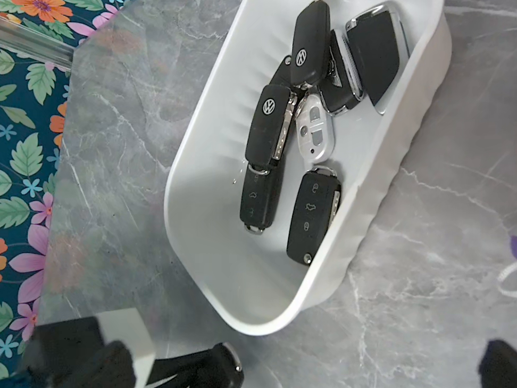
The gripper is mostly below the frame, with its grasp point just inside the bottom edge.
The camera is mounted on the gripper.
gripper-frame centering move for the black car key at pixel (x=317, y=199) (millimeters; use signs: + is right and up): 16, -54
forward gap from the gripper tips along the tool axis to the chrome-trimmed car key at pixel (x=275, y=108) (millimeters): 210
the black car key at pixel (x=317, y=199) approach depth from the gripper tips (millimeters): 158
